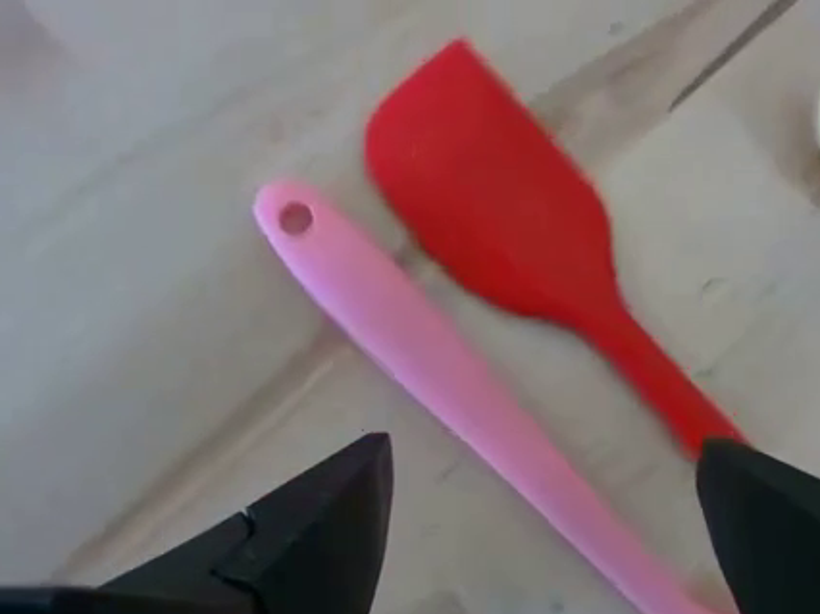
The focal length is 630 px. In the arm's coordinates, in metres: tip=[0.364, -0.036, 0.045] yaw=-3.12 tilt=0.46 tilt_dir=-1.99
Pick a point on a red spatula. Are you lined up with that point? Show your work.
Red spatula: pixel (516, 243)
Spot straight below the gripper: (508, 447)
Offset right in the picture ≈ 0.001 m
Offset up in the picture ≈ 0.045 m
Picture right, in the arm's axes = (cos(yaw), sin(yaw)) = (cos(-3.12), sin(-3.12)) = (-1.000, -0.022)
Picture up, in the arm's axes = (-sin(yaw), cos(yaw)) = (0.022, -1.000)
Move = offset right * picture right + offset up * picture up = 0.001 * (-1.000, -0.022) + 0.045 * (0.022, -1.000) = (0.000, -0.045) m
New position = tip + move = (0.364, -0.036) + (0.000, -0.045) = (0.364, -0.081) m
Distance to move = sqrt(0.000^2 + (-0.045)^2) = 0.045 m
Lined up (within 0.02 m)? 0.045 >= 0.02, so no
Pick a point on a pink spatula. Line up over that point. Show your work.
Pink spatula: pixel (447, 385)
Spot straight below the gripper: (508, 447)
Offset right in the picture ≈ -0.015 m
Offset up in the picture ≈ 0.013 m
Picture right, in the arm's axes = (cos(yaw), sin(yaw)) = (cos(-3.12), sin(-3.12)) = (-1.000, -0.022)
Picture up, in the arm's axes = (-sin(yaw), cos(yaw)) = (0.022, -1.000)
Move = offset right * picture right + offset up * picture up = -0.015 * (-1.000, -0.022) + 0.013 * (0.022, -1.000) = (0.015, -0.013) m
New position = tip + move = (0.364, -0.036) + (0.015, -0.013) = (0.379, -0.049) m
Distance to move = sqrt(0.015^2 + (-0.013)^2) = 0.01985 m
Already lined up (within 0.02 m)? 0.01985 < 0.02, so yes
